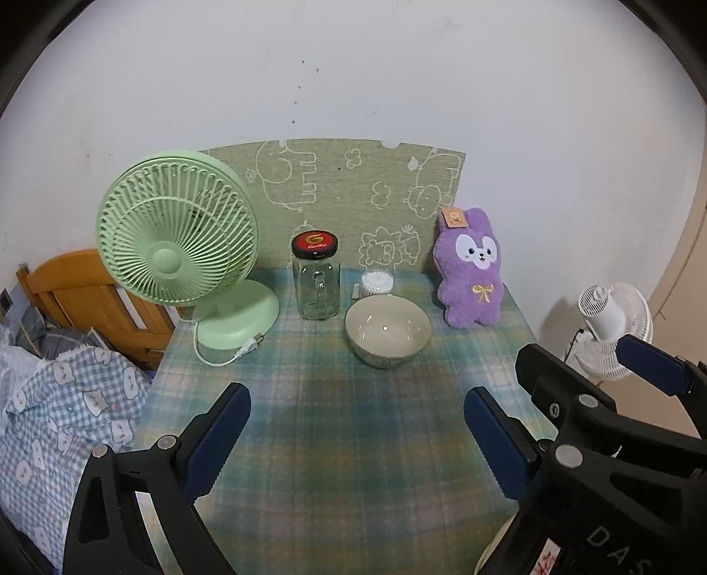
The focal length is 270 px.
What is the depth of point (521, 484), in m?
0.06
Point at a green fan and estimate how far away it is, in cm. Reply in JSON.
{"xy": [177, 239], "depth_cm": 23.3}
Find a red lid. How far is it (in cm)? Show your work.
Position in the image: (315, 245)
Endpoints: (291, 245), (337, 245)
Apparent size = 337 - 291 = 46 px
True size ≈ 7.0 cm
Depth = focal length × true size / apparent size = 270 × 7.0 / 46 = 41.1 cm
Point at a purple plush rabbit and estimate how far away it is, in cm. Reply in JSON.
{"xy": [471, 277], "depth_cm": 44.3}
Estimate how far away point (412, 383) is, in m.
0.39
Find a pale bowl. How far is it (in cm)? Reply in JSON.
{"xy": [388, 331], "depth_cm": 42.8}
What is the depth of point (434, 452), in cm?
31.2
